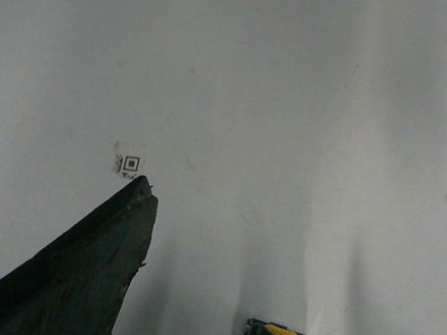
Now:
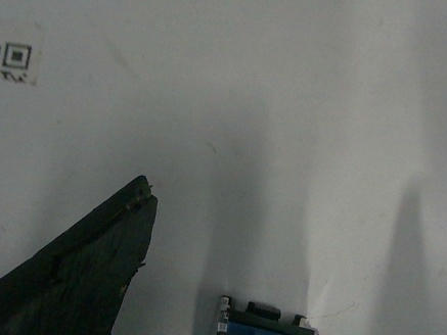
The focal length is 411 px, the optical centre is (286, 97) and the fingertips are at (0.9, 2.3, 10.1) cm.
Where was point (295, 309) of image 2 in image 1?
[298, 329]
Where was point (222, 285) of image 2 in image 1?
[250, 311]
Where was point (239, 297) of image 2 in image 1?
[262, 320]
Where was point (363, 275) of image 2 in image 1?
[344, 306]
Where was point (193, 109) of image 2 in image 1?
[233, 194]
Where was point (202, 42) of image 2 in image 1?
[239, 152]
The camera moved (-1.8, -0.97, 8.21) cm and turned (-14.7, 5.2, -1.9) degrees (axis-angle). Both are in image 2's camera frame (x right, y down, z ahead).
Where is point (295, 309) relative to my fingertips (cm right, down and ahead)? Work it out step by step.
Same point in image 1: (298, 329)
Lens distortion: small
With the camera's turn undone = (298, 329) rotated by (14.7, -5.2, 1.9) degrees = (256, 205)
Disparity in y = 205 - 309 = -104 px
Pixels from centre = 205 - 97 = 108 px
Depth = (focal length * move down - pixels from centre * move ahead) / disparity = (411 * (-0.97) - 108 * 8.21) / (-104) = (-398.67 - 886.68) / (-104) = -1285.35 / (-104) = 12.4 cm
Right of the camera = (x - centre x) * depth / focal length = (295 - 286) * 12.4 / 411 = 0.3 cm
Down from the camera = (y - centre y) * depth / focal length = (309 - 97) * 12.4 / 411 = 6.4 cm
From the fingertips = (right, down, depth) - fingertips = (0.3, 6.4, 12.4) - (0.9, 2.3, 10.1) = (-0.6, 4.1, 2.3) cm
Between the fingers? no
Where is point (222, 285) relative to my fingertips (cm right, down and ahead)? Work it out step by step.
Same point in image 1: (250, 311)
Lens distortion: small
With the camera's turn undone = (250, 311) rotated by (14.7, -5.2, 1.9) degrees = (212, 190)
Disparity in y = 190 - 285 = -95 px
Pixels from centre = 190 - 97 = 93 px
Depth = (focal length * move down - pixels from centre * move ahead) / disparity = (411 * (-0.97) - 93 * 8.21) / (-95) = (-398.67 - 763.53) / (-95) = -1162.2 / (-95) = 12.2 cm
Right of the camera = (x - centre x) * depth / focal length = (222 - 286) * 12.2 / 411 = -1.9 cm
Down from the camera = (y - centre y) * depth / focal length = (285 - 97) * 12.2 / 411 = 5.6 cm
From the fingertips = (right, down, depth) - fingertips = (-1.9, 5.6, 12.2) - (0.9, 2.3, 10.1) = (-2.8, 3.3, 2.1) cm
Between the fingers? no
